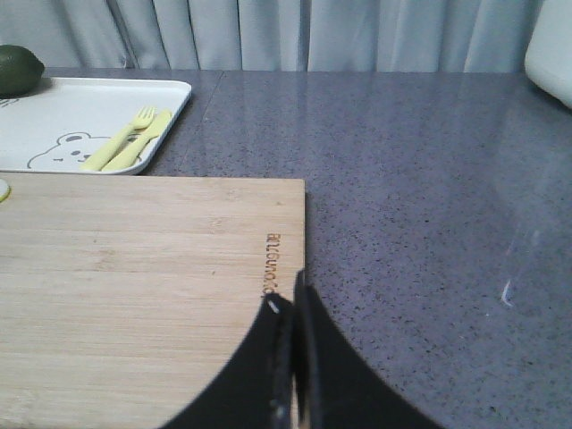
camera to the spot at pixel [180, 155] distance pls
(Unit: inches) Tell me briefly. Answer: I'd estimate 19.2 inches.
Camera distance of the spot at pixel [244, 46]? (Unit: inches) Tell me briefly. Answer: It's roughly 27.9 inches from the lens.
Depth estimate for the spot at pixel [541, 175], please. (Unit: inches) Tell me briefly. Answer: Roughly 17.7 inches from the viewpoint.
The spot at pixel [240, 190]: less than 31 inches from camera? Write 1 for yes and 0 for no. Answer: 1
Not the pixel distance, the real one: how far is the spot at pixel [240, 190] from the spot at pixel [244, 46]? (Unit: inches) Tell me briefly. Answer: Straight line: 15.6 inches.
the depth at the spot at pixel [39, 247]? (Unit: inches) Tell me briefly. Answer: About 13.0 inches from the camera.
